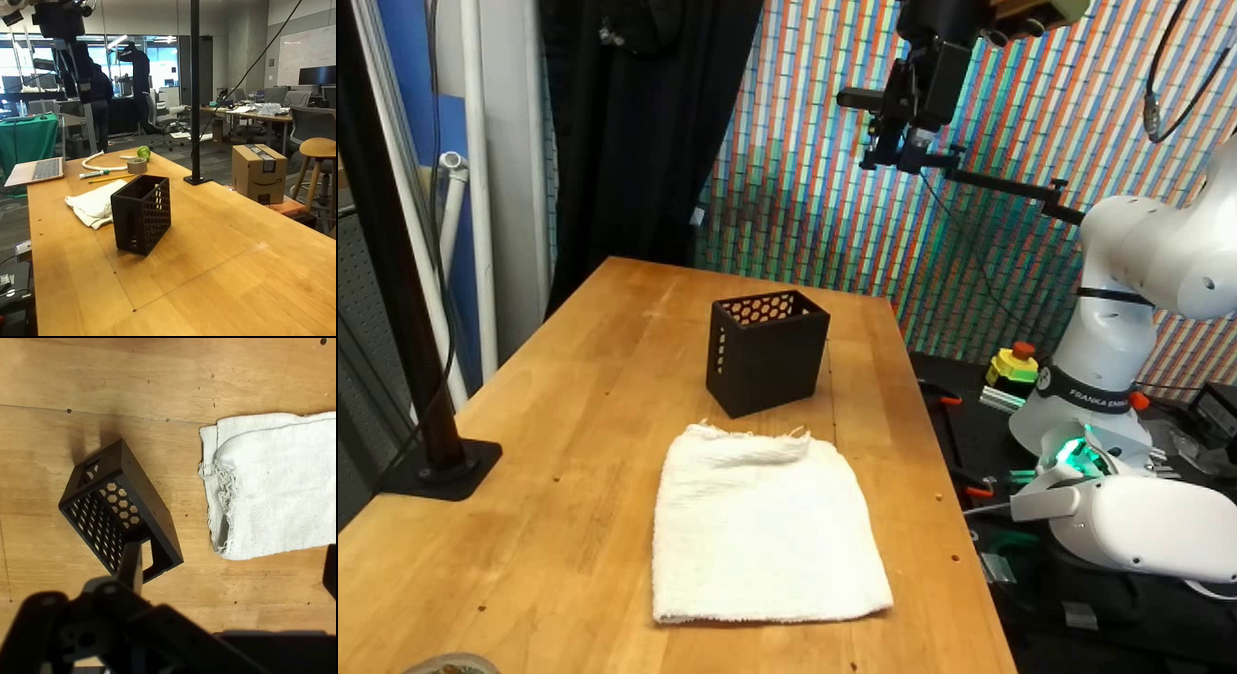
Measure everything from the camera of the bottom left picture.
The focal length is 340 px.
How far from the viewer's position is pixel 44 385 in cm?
42.5

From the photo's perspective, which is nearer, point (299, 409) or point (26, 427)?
point (26, 427)

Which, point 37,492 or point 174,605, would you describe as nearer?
point 37,492

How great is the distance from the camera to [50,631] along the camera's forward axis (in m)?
0.093

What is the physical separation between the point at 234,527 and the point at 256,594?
18.0cm

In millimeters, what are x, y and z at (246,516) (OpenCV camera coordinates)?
(114, 16, 494)

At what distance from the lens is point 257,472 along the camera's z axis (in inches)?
19.40

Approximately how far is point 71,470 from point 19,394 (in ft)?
0.368

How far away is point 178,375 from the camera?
0.438 meters

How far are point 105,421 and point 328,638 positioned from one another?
0.407 m

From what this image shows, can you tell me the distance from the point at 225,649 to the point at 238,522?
0.420 m

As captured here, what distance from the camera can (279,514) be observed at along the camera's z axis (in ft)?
1.720

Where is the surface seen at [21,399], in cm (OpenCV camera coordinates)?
(-18.2, -13.3, 42.8)

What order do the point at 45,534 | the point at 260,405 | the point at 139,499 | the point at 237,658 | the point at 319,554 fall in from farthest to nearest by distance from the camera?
1. the point at 319,554
2. the point at 45,534
3. the point at 260,405
4. the point at 139,499
5. the point at 237,658

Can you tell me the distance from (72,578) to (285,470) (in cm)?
36.7

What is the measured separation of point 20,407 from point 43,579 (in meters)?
0.262

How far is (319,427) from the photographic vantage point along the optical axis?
1.561ft

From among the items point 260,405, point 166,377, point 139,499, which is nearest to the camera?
point 139,499

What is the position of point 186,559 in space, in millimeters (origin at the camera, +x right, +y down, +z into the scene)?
(31, 88, 555)

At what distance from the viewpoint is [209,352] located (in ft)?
1.413

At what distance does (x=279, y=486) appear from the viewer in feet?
1.665

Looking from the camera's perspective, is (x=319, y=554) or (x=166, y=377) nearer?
(x=166, y=377)

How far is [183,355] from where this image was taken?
1.407 feet
